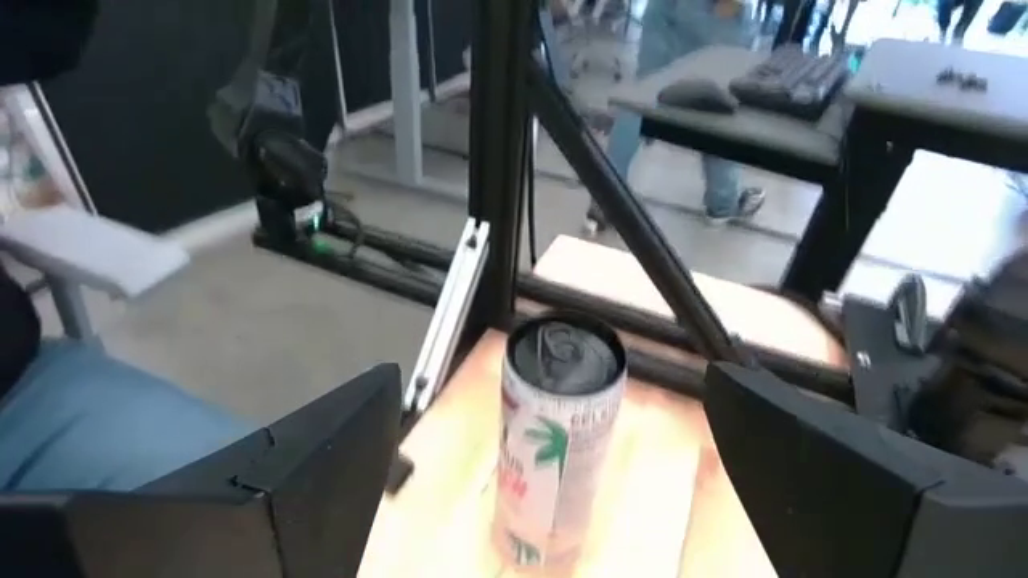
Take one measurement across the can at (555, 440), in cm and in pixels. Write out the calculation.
Physical size ~ 5.2 cm
Endpoints: (501, 437), (610, 443)
Apparent size = sqrt((610 - 501)**2 + (443 - 437)**2) = 109 px
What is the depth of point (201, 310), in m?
1.73
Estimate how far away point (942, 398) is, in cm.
35.6
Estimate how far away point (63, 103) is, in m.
1.55
